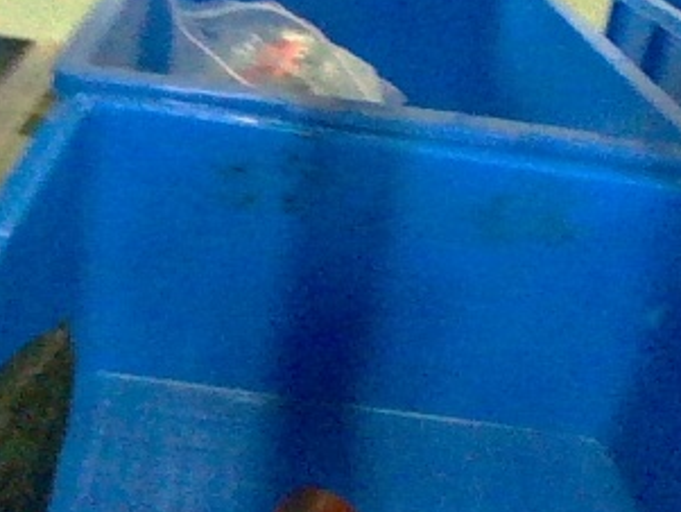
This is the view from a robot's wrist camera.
Let me know the depth of the spot at pixel [202, 73].
A) 149.0 cm
B) 67.9 cm
C) 327.3 cm
B)

how much deeper in the frame is the spot at pixel [202, 14] than the spot at pixel [299, 354]
A) 20.3 cm
B) 12.0 cm
A)

Going by depth from the camera, is the spot at pixel [288, 268] the nearer one relative to the spot at pixel [37, 48]?
A) Yes
B) No
A)

please estimate depth for the spot at pixel [621, 32]
A) 86.1 cm
B) 19.9 cm
C) 32.4 cm
D) 52.8 cm
A)

